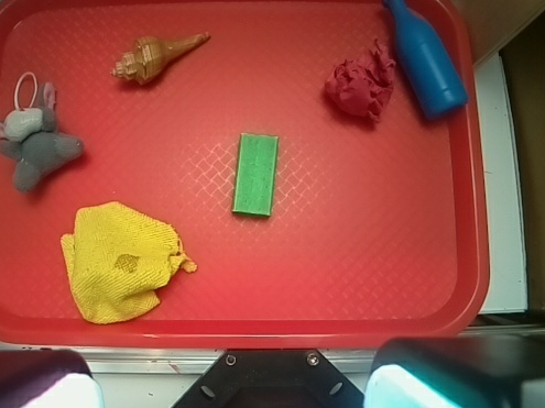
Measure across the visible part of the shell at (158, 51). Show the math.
Real size ≈ 2.6 cm
Edges: (147, 36), (168, 64)
Apparent size = √((168 - 147)² + (64 - 36)²) = 35 px
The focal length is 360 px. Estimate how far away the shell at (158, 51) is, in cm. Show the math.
Distance = focal length × real size / apparent size = 360 × 2.6 / 35 = 26.7 cm
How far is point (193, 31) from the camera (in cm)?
29.9
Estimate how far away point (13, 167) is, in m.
0.293
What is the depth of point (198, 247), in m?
0.285
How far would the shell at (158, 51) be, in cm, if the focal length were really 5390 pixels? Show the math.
Distance = focal length × real size / apparent size = 5390 × 2.6 / 35 = 400.4 cm
